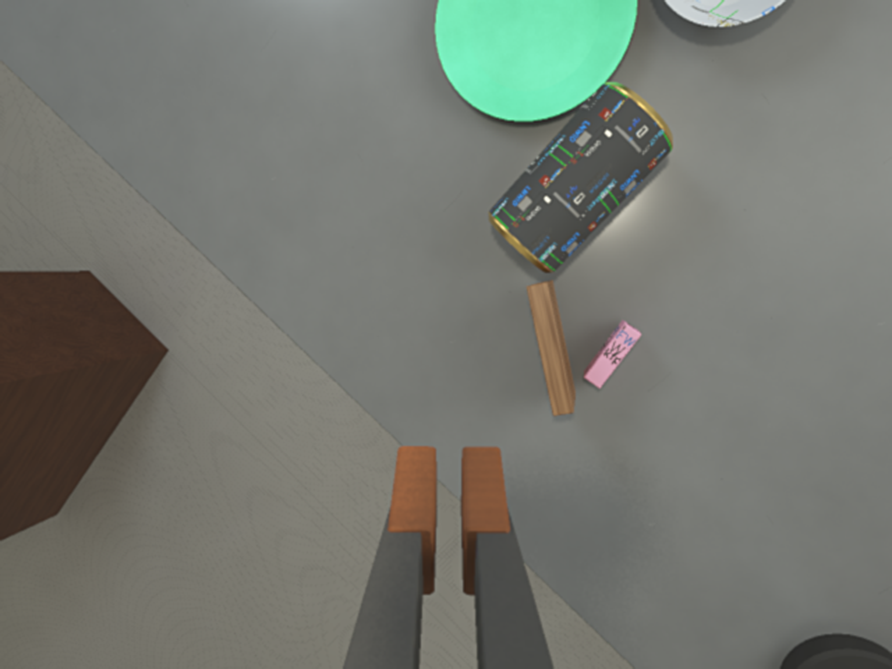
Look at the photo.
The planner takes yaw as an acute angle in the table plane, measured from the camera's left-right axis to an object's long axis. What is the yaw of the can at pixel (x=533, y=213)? 47 degrees
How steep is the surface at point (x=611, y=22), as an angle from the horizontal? 28 degrees
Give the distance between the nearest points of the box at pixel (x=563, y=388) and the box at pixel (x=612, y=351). 1.0cm
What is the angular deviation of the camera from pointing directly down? 17 degrees
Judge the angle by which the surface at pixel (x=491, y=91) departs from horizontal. 28 degrees
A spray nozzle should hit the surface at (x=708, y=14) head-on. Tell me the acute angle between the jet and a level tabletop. 40 degrees
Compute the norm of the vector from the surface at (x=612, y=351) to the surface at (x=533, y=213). 11.9cm
